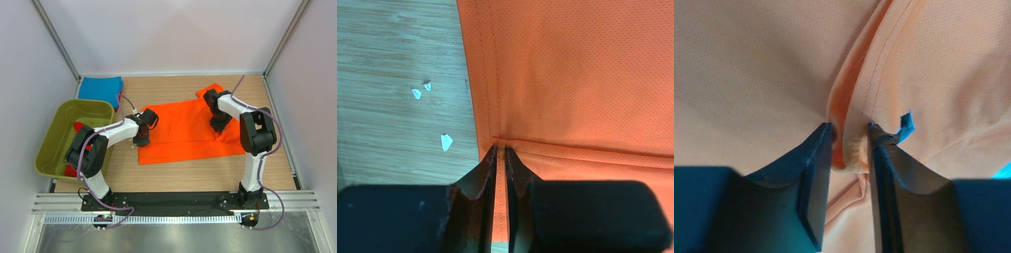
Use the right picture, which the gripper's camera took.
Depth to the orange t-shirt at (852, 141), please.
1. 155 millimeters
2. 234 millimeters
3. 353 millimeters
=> 1. 155 millimeters
